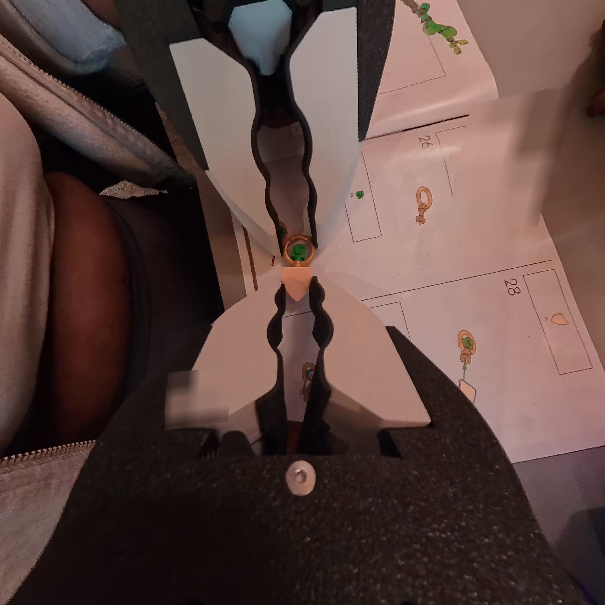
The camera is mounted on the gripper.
Guess how far the spot at column 171, row 5 is from the lens. A rough figure will do. -> The depth is 8cm.
Depth check: is the spot at column 110, row 129 in front of the spot at column 593, row 255 from the camera's point of view? Write 1 for yes and 0 for no. -> 0
How far away from the viewer does the spot at column 567, row 248 sit? A rough figure will do. -> Looks like 14cm.
what depth is the spot at column 306, row 321 at
A rough figure will do. -> It's 15cm away.
Tell me the distance from the camera to the spot at column 307, row 255. A rough figure will do. -> Around 15cm.
Would you say the spot at column 245, row 249 sits under 30cm away from the camera? Write 1 for yes and 0 for no. -> 1
